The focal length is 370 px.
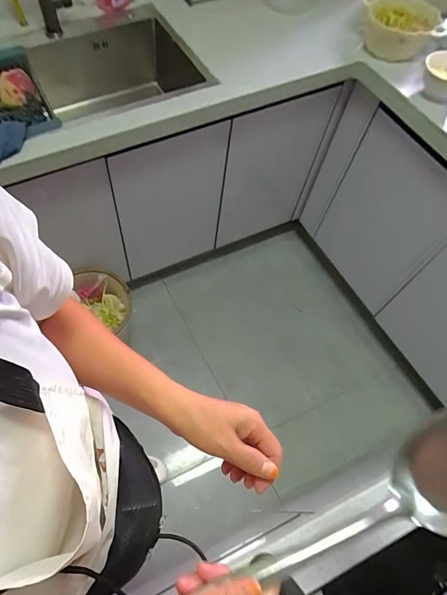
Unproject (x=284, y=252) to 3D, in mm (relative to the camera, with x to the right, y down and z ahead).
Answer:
(268, -195, 1797)

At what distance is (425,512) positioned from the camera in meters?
0.32

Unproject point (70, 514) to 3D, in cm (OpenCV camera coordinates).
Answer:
(-12.2, 17.3, 26.8)

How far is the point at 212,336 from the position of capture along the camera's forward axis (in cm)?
160.7

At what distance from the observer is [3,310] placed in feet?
0.74

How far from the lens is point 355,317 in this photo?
63.99 inches

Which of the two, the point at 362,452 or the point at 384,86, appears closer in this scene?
the point at 384,86

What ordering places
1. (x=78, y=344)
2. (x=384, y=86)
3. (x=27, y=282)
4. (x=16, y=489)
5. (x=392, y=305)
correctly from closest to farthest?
(x=16, y=489)
(x=27, y=282)
(x=78, y=344)
(x=384, y=86)
(x=392, y=305)

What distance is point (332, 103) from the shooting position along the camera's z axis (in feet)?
4.39

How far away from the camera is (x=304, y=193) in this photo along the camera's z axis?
165.6cm

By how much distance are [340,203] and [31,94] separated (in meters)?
1.13

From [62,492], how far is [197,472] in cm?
203.0

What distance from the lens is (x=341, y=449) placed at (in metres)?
1.38

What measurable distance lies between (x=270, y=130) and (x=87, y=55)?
604 millimetres

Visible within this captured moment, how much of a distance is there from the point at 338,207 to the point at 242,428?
1398mm

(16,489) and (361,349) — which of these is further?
(361,349)

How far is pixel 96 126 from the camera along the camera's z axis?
0.91 metres

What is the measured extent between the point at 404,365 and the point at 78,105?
4.960 ft

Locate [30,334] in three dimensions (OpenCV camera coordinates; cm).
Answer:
(-14.2, 2.8, 25.8)

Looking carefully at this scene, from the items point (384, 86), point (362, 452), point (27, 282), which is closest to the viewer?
point (27, 282)

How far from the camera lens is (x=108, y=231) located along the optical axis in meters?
1.34

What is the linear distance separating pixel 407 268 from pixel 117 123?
1.09m

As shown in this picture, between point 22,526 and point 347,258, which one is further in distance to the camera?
point 347,258
